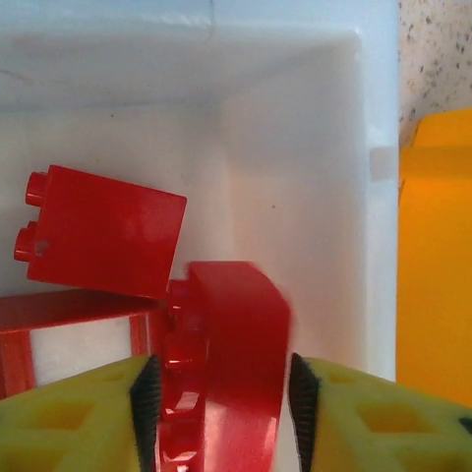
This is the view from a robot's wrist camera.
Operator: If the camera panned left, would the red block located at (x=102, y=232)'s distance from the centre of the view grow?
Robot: No
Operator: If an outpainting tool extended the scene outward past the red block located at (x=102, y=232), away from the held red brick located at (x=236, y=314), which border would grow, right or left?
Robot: Left
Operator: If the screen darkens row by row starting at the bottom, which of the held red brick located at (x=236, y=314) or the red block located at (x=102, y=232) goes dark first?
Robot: The held red brick
